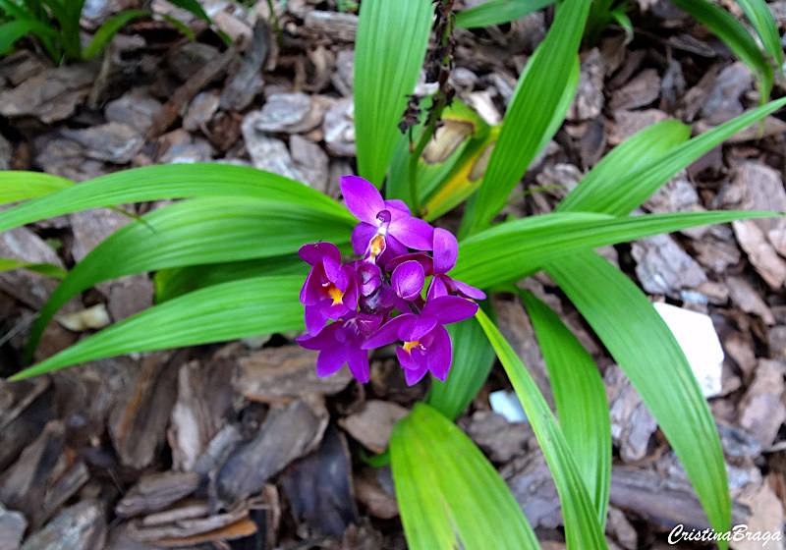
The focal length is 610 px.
- From where this photo was taken, how far away is the purple orchid flower located at 424,337, in cm? Don't use digits.
- Twenty-one centimetres
- The purple petal located at 440,354 is it farther from camera than the wood chip located at 285,375? (yes/no)
- No
- In this picture, how far from the camera is the orchid flower cluster, in cm? Don't use digits.
- Twenty-one centimetres
